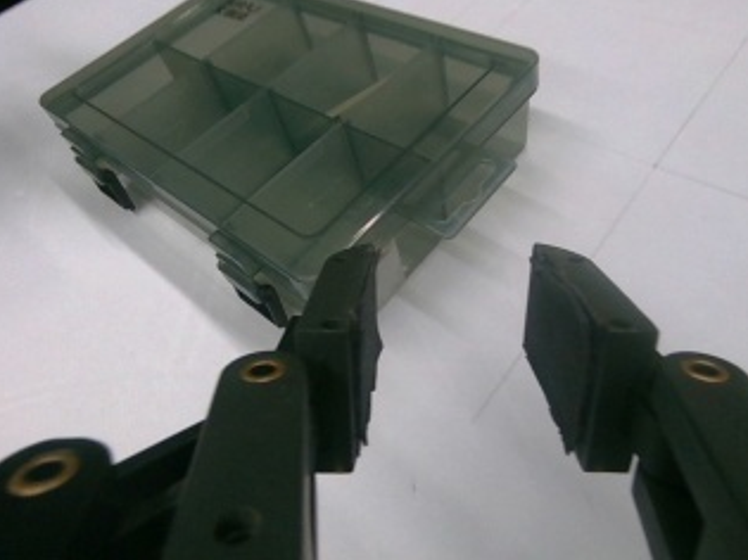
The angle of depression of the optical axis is 54°.
